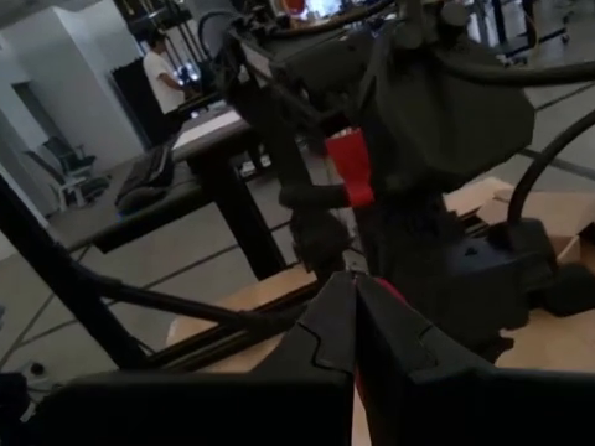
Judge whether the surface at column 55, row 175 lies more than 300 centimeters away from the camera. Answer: yes
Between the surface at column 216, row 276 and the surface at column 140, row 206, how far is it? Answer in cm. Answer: About 160.5 centimeters, straight-line.
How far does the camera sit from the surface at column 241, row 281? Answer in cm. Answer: 236.5 centimeters from the camera.
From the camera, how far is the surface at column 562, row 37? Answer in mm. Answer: It's roughly 3829 millimeters from the lens.
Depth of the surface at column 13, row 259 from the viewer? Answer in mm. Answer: I'd say 4832 millimeters.
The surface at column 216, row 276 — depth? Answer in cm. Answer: Its depth is about 253.2 centimeters.
